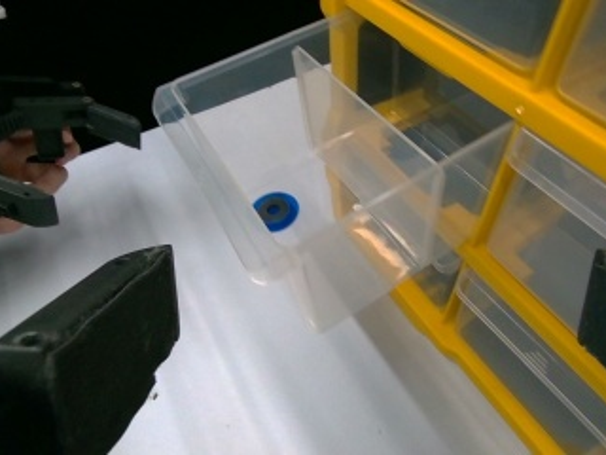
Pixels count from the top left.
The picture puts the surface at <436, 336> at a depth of 290 mm.
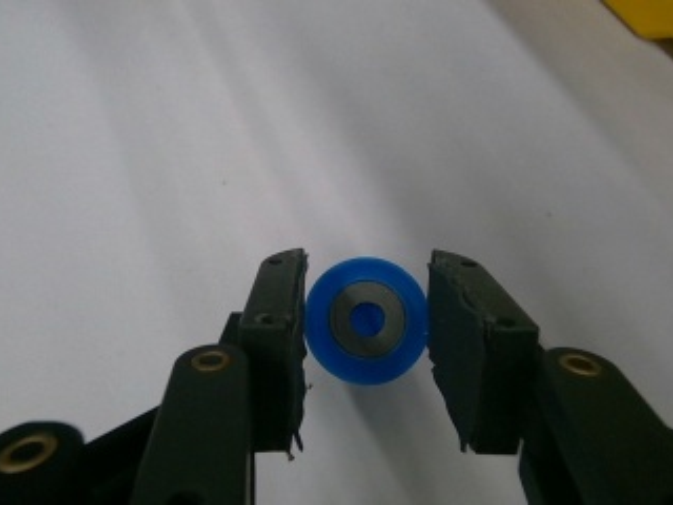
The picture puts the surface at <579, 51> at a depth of 164 mm.
